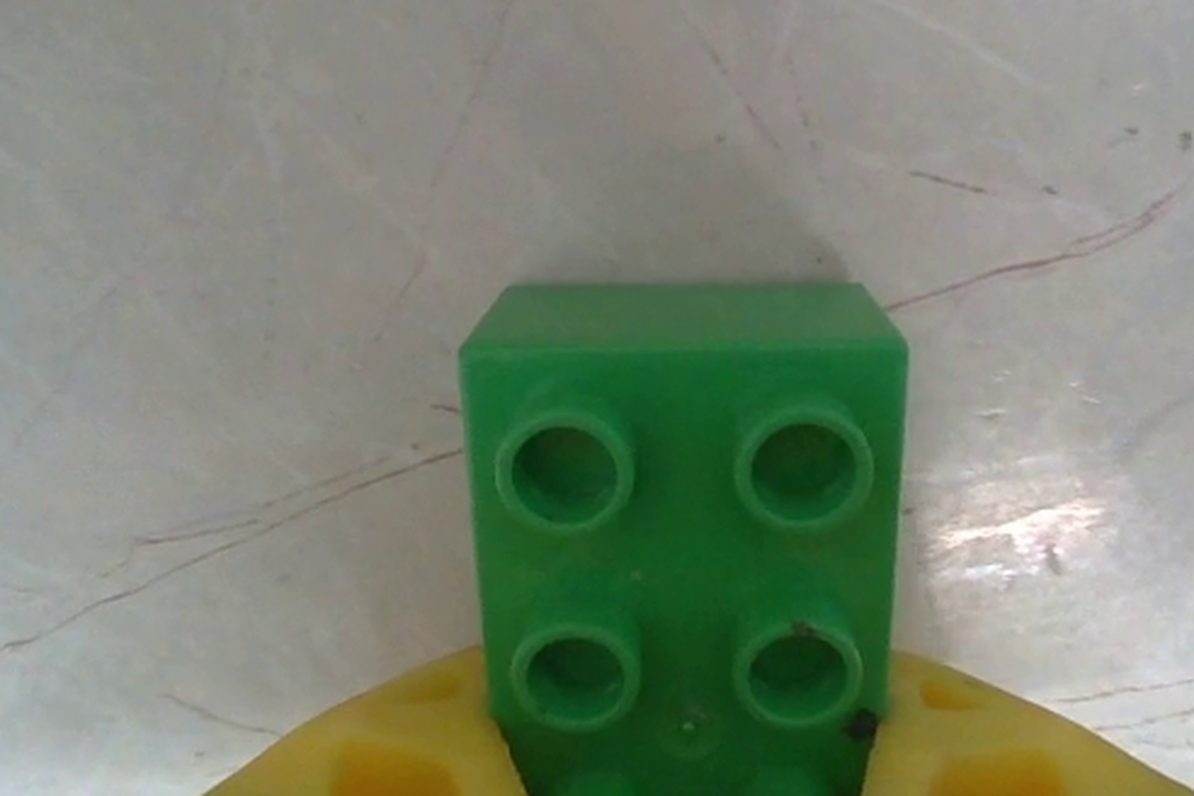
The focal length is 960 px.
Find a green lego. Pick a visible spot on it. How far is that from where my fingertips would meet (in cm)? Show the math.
Where the fingertips would meet: pixel (697, 715), depth ≈ 9.3 cm
Green lego: pixel (685, 450), depth ≈ 6.8 cm
Ahead = object depth - fingertip depth = 6.8 - 9.3 = -2.5 cm
Right of the fingertips ≈ -0.1 cm
Down from the fingertips ≈ -2.8 cm
Straight-line distance = √(ahead² + right² + down²) = √((-2.5)² + (-0.1)² + (-2.8)²) = 3.8 cm
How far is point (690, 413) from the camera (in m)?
0.067
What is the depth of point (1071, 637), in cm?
9.8
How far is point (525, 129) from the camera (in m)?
0.080
